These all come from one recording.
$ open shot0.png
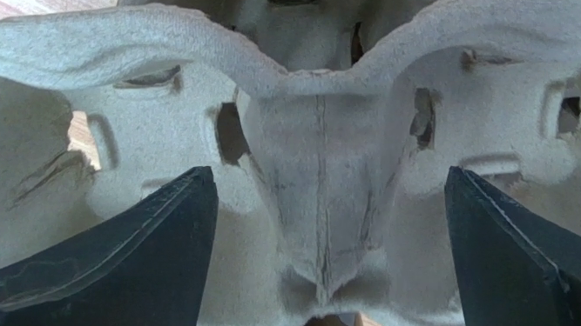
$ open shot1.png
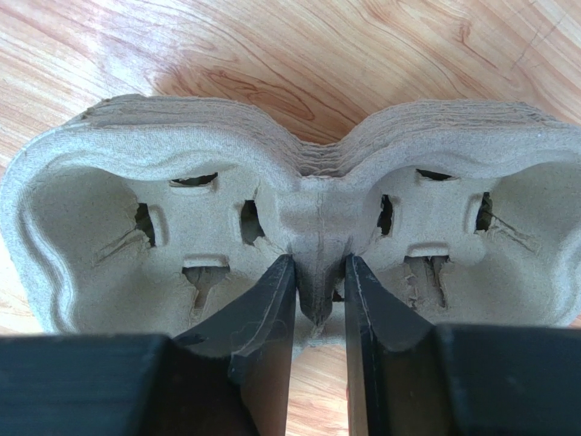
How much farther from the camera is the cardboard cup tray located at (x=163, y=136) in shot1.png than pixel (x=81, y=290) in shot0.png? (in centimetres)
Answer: 4.2cm.
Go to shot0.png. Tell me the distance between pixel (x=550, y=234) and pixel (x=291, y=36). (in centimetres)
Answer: 13.4cm.
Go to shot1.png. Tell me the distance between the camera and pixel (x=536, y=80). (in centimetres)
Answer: 17.3cm.
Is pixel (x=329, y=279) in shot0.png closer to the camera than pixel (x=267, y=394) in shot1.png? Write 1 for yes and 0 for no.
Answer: 0
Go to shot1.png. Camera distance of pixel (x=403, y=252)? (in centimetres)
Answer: 18.6cm.
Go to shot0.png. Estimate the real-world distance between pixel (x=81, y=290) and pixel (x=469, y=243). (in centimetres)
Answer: 8.1cm.
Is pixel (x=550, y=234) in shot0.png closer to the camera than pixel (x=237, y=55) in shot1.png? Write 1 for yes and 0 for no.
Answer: 1
